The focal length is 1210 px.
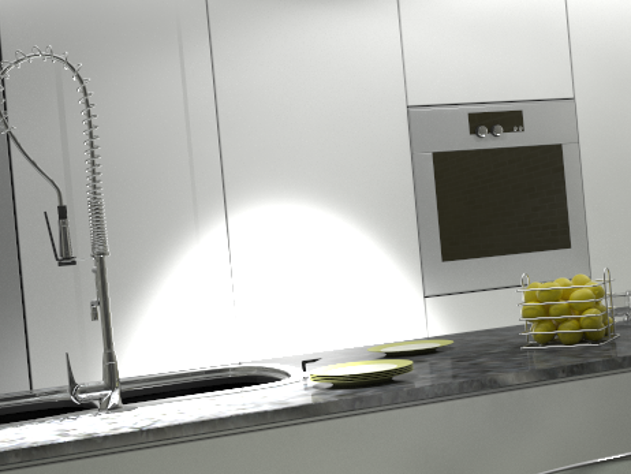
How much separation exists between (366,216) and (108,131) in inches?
36.9

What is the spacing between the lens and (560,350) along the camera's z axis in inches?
107

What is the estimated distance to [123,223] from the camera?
13.5 ft

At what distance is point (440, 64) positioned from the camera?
4451 mm

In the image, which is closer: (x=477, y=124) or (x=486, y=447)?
(x=486, y=447)

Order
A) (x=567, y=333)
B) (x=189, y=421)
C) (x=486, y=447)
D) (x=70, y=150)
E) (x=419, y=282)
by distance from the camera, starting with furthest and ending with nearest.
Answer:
(x=419, y=282), (x=70, y=150), (x=567, y=333), (x=486, y=447), (x=189, y=421)

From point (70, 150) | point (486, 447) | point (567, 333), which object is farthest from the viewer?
point (70, 150)

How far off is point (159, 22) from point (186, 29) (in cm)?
9

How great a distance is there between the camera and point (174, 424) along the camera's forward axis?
7.31ft

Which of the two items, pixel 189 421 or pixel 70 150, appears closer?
pixel 189 421

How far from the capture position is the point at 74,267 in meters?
4.06

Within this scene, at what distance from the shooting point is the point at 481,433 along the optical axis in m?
2.40

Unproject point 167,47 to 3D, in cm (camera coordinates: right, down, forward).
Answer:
(-49, -64, 416)

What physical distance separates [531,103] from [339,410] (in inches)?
99.0

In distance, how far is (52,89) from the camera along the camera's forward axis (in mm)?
4050

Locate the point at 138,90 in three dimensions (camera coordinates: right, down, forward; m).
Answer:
(-0.58, -0.49, 4.13)

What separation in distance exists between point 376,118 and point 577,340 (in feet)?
5.85

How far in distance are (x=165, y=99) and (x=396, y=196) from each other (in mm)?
883

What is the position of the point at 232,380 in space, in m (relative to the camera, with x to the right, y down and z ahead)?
(-0.20, 0.35, 3.05)

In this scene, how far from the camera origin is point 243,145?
4231 millimetres

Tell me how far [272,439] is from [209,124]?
6.83ft

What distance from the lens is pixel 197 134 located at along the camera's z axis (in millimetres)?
4186

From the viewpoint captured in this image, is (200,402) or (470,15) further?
(470,15)
